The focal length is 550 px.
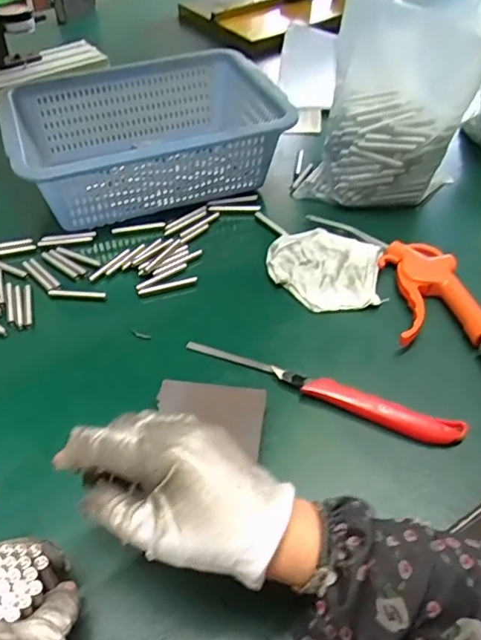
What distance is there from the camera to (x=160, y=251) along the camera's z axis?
579 millimetres

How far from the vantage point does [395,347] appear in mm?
494

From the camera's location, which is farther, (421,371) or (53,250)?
(53,250)

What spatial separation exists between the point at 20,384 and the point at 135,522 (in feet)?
0.786

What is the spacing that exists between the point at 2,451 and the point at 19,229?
29.3cm

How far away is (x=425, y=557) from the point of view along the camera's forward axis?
287 mm

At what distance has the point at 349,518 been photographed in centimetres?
29.6

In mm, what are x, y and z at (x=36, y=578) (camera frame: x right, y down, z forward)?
(-112, 141, 287)

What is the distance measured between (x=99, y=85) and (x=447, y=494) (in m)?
0.628

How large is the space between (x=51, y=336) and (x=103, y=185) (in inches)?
9.02

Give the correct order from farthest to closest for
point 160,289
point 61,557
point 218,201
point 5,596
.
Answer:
point 218,201, point 160,289, point 61,557, point 5,596

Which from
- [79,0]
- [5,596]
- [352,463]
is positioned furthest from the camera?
[79,0]

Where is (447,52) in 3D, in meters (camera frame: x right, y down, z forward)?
(0.192, -0.249, 0.548)

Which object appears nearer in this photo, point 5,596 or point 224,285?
point 5,596

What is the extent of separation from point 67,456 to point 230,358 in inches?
8.17

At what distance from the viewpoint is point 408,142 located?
1.888ft

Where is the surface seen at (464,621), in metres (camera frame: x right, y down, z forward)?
(0.115, 0.155, 0.279)

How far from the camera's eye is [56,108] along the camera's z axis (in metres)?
0.710

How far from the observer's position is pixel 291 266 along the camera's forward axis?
54.5cm

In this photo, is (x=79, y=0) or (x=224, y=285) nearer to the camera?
(x=224, y=285)

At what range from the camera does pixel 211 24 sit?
41.00 inches

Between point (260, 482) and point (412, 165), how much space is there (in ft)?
1.423

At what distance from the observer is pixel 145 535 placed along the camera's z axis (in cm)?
27.3
